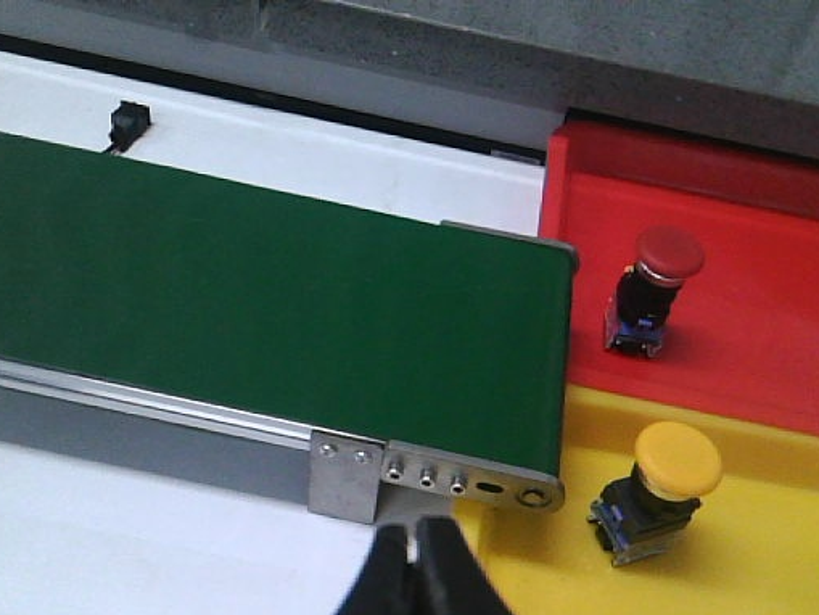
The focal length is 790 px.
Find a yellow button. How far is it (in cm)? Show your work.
Position in the image: (679, 459)
Edges: (666, 422), (690, 496)
Size in pixels = √((690 − 666)² + (496 − 422)²) = 78 px
Real size ≈ 3.5 cm
Distance = focal length × real size ÷ size in pixels = 790 × 3.5 ÷ 78 = 35.4 cm
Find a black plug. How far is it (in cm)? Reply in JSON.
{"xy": [132, 119], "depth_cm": 55.9}
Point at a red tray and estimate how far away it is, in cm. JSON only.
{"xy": [800, 330], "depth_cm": 51.3}
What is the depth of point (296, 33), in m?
0.550
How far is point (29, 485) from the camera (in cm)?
38.8
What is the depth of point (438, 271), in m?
0.414
